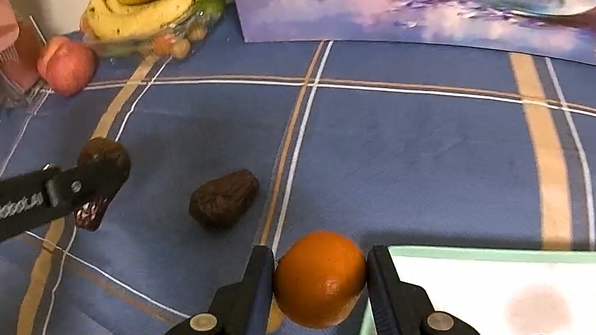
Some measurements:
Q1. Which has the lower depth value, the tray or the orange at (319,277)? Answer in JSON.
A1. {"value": "orange"}

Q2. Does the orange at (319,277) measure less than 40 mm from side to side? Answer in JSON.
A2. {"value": true}

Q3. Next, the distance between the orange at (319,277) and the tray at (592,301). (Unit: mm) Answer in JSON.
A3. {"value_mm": 214}

